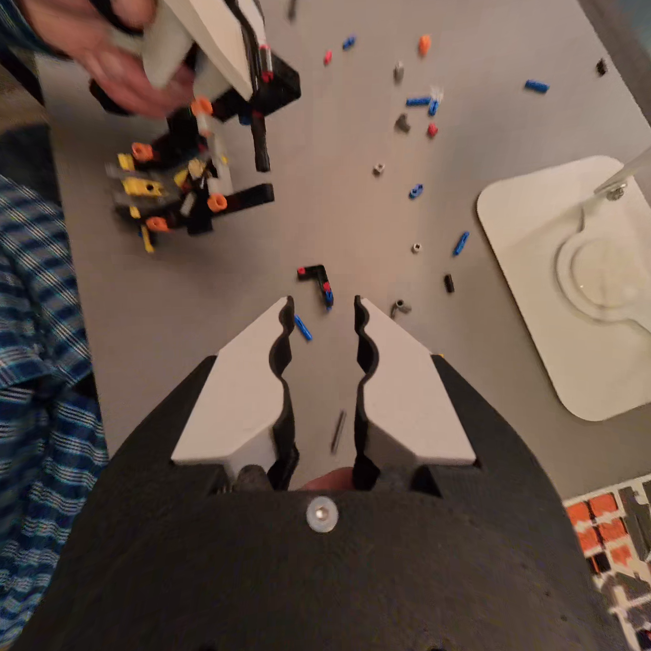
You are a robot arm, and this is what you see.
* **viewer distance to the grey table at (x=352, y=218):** 249 millimeters
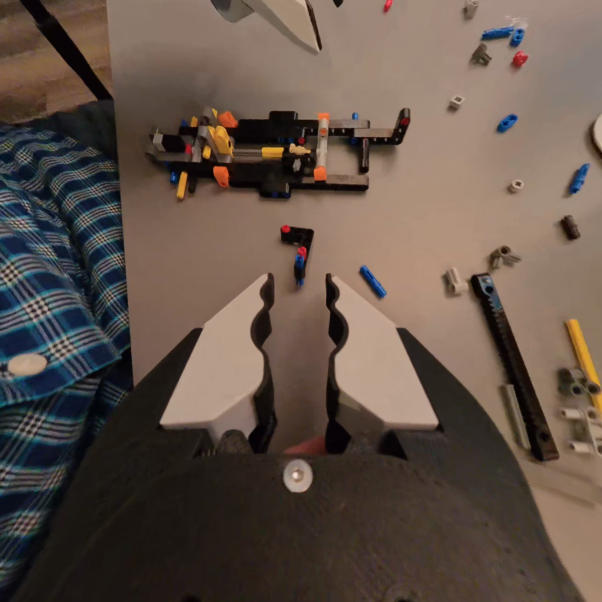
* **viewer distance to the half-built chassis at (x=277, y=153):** 191 millimeters
